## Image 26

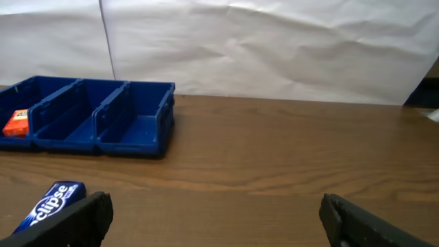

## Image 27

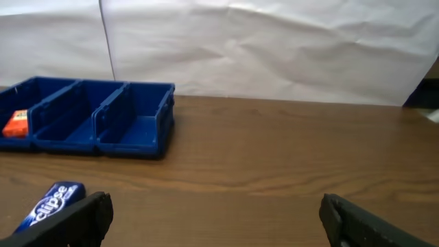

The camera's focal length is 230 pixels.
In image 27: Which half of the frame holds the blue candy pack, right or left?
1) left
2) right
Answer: 1) left
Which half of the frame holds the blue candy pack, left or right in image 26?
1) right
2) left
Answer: 2) left
